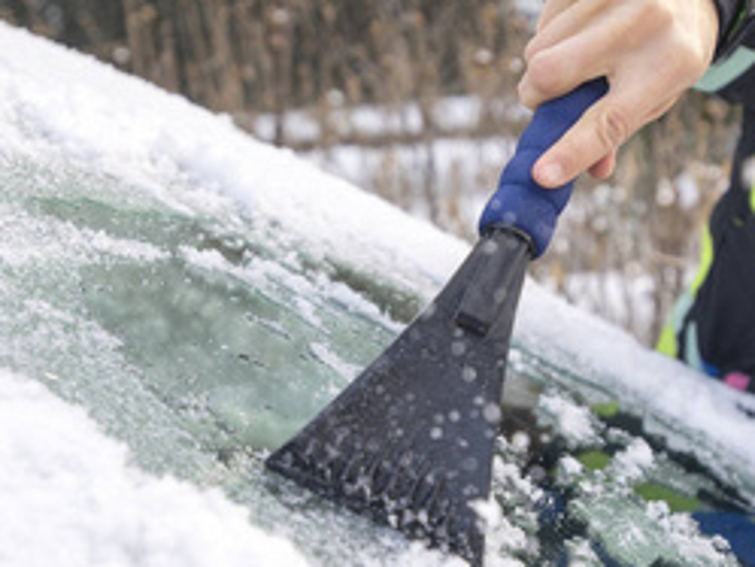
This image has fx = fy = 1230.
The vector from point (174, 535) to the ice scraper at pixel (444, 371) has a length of 16.8 cm.
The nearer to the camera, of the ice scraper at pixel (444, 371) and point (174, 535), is point (174, 535).
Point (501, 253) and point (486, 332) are 3.7 cm apart.
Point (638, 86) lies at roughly 56.2 cm from the camera.
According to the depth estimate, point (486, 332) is 52.3 cm from the camera.
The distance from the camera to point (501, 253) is 53.4 cm.
